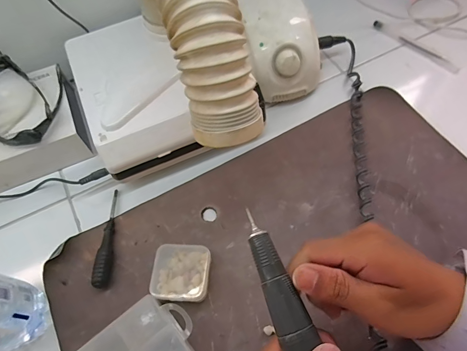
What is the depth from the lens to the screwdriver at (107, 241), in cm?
34.9
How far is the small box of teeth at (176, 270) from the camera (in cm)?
32.5
